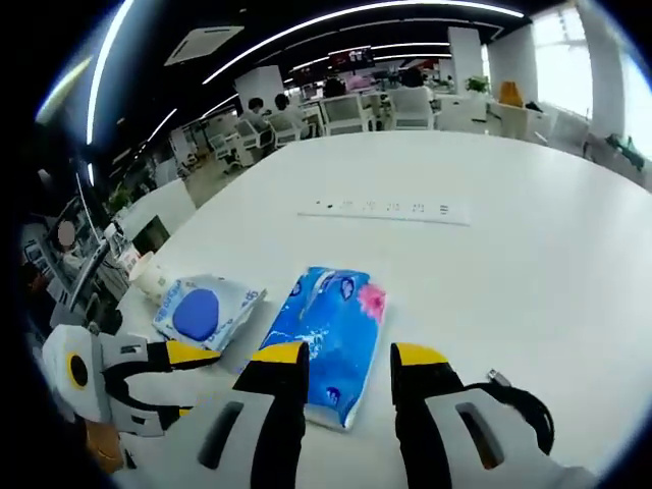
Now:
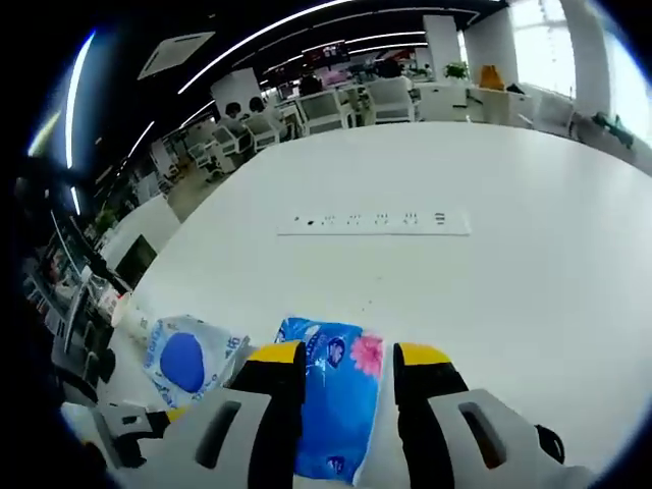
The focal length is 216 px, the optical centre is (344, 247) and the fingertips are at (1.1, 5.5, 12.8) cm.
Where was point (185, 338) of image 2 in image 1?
[203, 294]
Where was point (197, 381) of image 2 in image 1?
[209, 330]
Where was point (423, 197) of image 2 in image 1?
[431, 192]
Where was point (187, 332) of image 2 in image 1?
[206, 288]
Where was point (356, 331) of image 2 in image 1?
[364, 278]
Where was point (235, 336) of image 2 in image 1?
[254, 290]
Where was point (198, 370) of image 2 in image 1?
[212, 321]
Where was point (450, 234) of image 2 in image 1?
[453, 223]
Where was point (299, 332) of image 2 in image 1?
[314, 278]
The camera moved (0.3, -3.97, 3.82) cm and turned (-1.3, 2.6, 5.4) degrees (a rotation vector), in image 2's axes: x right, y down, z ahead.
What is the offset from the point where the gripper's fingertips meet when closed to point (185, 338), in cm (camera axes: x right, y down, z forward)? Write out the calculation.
Same point in image 1: (203, 294)
Lens distortion: too large to triangulate
Depth ≈ 20.4 cm
Right of the camera ≈ -20.5 cm
Down from the camera ≈ 11.8 cm
Offset = (right, down, depth) - fingertips = (-20.5, 11.8, 20.4) - (1.1, 5.5, 12.8) = (-21.6, 6.3, 7.6) cm
Between the fingers? no
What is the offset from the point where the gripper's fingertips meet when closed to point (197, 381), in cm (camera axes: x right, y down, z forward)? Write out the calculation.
Same point in image 1: (209, 330)
Lens distortion: too large to triangulate
Depth ≈ 16.2 cm
Right of the camera ≈ -16.3 cm
Down from the camera ≈ 14.9 cm
Offset = (right, down, depth) - fingertips = (-16.3, 14.9, 16.2) - (1.1, 5.5, 12.8) = (-17.4, 9.4, 3.4) cm
Between the fingers? no
